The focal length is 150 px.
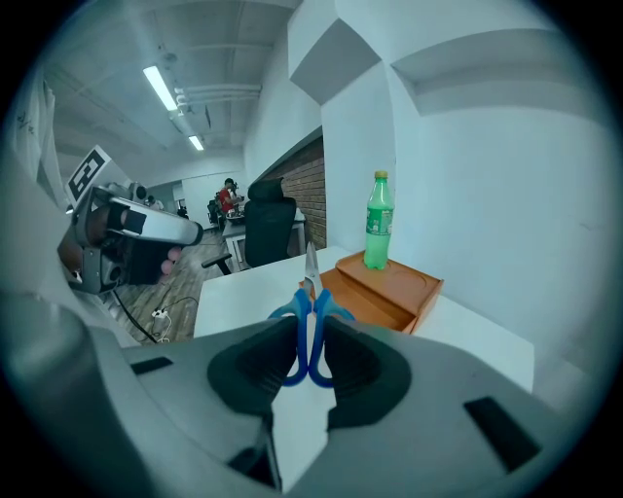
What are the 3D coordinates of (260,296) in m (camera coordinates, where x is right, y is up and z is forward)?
(-0.147, -0.142, 0.396)

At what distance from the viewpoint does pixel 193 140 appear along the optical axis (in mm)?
2738

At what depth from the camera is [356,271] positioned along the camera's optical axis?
36.5cm

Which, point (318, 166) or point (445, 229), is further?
point (318, 166)

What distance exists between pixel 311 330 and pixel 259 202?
3.248 ft

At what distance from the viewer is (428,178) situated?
12.14 inches

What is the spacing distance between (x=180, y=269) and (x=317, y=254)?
282.2 centimetres

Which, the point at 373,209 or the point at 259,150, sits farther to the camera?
the point at 259,150

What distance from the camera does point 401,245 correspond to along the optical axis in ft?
1.437

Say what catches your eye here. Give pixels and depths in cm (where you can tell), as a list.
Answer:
- box [389,289]: 28.7 cm
- scissors [307,322]

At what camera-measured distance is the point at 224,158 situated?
13.821ft

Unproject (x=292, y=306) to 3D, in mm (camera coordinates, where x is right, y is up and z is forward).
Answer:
(-15, -48, 111)

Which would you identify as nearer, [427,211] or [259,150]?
[427,211]

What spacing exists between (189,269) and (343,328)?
299.7 centimetres

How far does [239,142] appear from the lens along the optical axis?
13.332ft

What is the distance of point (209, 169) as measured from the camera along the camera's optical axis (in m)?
4.150

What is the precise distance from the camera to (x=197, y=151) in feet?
12.228

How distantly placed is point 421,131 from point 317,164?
0.891m
